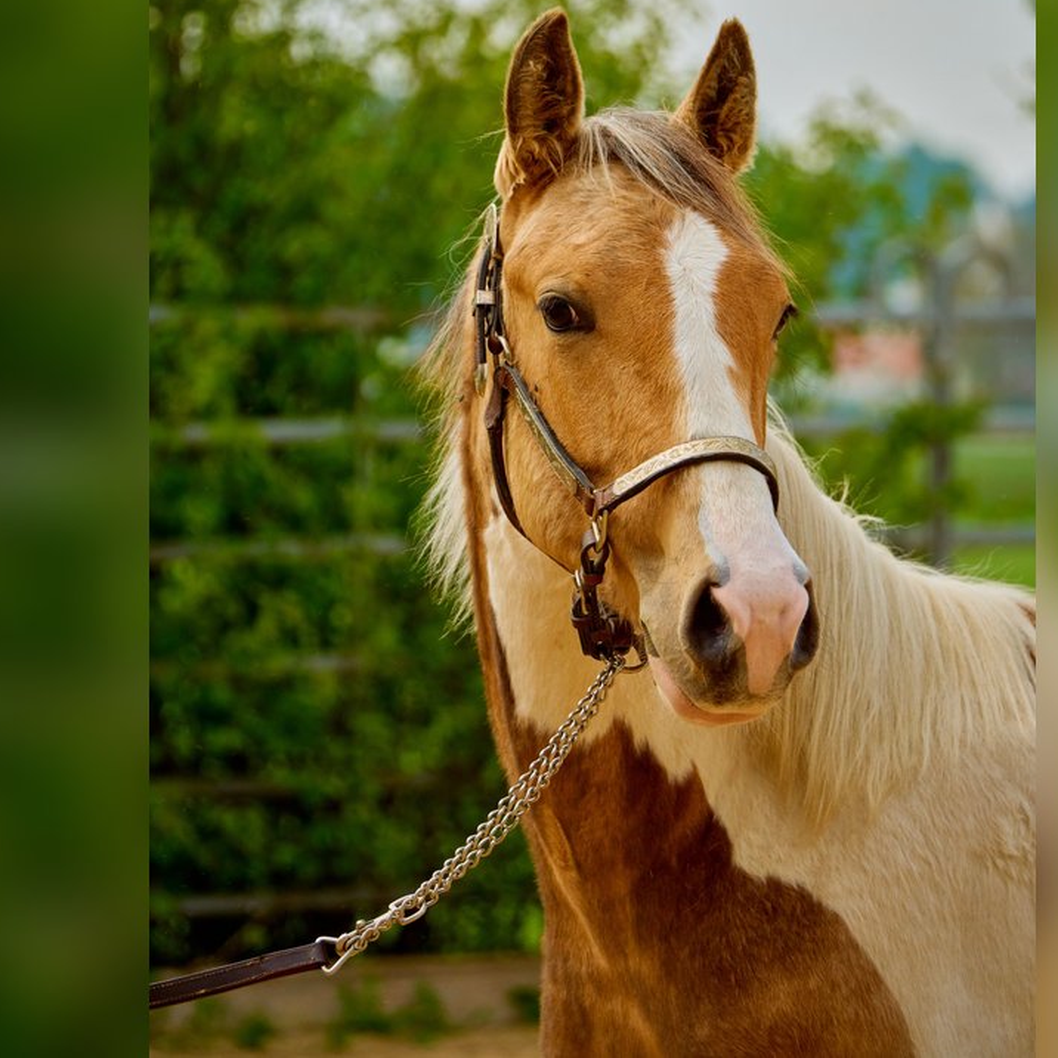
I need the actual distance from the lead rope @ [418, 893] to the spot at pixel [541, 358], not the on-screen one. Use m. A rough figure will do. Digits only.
0.5
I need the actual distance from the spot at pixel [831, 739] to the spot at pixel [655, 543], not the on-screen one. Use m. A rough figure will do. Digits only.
0.3
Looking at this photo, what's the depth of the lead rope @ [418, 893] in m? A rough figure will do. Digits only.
1.8
